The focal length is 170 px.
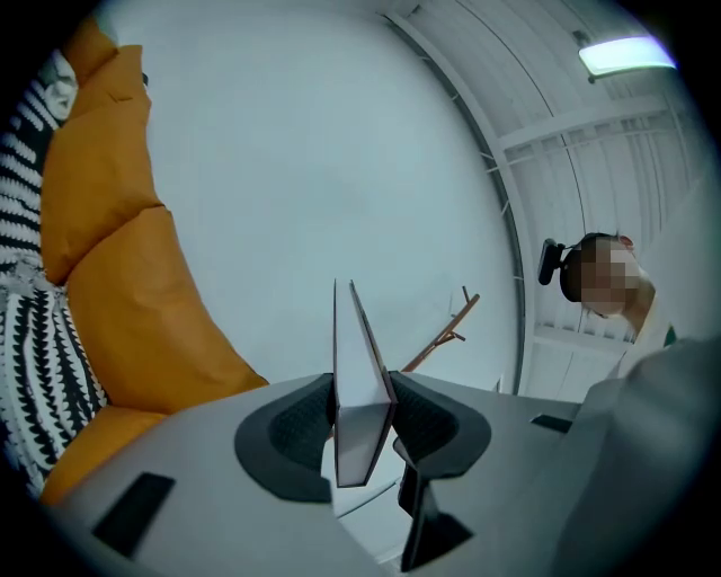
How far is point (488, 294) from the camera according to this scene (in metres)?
1.156

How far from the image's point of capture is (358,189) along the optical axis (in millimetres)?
669

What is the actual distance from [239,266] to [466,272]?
121.4 cm

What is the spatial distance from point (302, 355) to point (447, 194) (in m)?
1.170

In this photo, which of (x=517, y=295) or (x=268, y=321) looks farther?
(x=517, y=295)

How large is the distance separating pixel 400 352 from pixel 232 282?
771 millimetres

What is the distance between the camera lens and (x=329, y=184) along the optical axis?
2.010 feet

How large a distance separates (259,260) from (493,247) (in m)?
1.606

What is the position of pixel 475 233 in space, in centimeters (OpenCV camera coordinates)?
(82.7, -39.0, 104.7)

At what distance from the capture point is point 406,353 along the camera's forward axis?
81.5cm

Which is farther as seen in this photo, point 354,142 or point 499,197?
point 499,197

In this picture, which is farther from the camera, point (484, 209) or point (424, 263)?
point (484, 209)

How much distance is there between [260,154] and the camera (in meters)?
0.482

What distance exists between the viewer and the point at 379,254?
0.720 meters

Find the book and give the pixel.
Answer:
(358, 389)

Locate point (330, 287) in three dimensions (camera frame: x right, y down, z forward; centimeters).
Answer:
(-11.1, -0.2, 63.7)

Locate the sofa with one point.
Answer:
(114, 260)

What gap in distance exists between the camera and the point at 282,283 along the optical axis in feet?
1.837

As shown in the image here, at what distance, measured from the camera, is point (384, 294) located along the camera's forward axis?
2.432 ft
